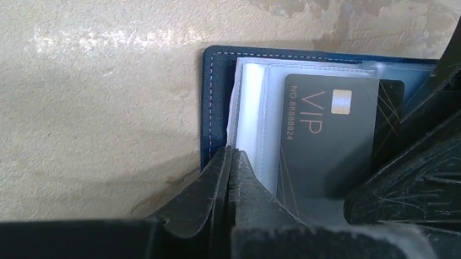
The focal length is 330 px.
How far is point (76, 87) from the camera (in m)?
0.118
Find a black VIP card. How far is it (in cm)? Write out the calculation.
Pixel: (340, 121)
Endpoints: (335, 197), (345, 77)
Span in the image = √((345 − 335)² + (197 − 77)²) = 120 px
Real span ≈ 5.6 cm
Distance = focal length × real span ÷ span in the image = 330 × 5.6 ÷ 120 = 15.4 cm
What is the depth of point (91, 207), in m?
0.123
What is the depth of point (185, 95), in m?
0.142
